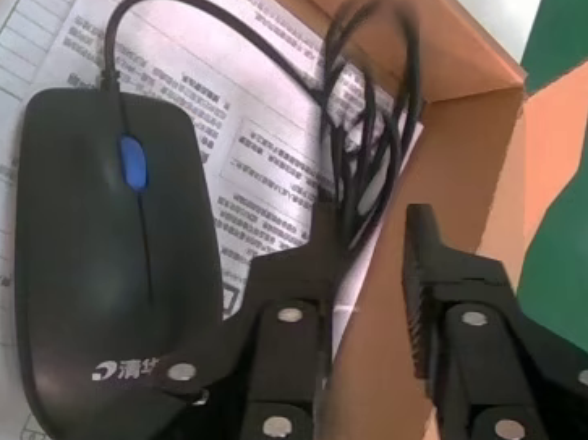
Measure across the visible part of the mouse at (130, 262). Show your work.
Real size ≈ 5.9 cm
Endpoints: (15, 262), (217, 262)
Apparent size = 217 - 15 = 202 px
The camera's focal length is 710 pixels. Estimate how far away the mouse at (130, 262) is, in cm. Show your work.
Depth = focal length * real size / apparent size = 710 * 5.9 / 202 = 20.7 cm
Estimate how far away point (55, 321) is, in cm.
19.4
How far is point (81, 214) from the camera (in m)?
0.198
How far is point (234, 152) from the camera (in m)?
0.243
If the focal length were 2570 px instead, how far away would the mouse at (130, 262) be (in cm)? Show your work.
Depth = focal length * real size / apparent size = 2570 * 5.9 / 202 = 75.1 cm
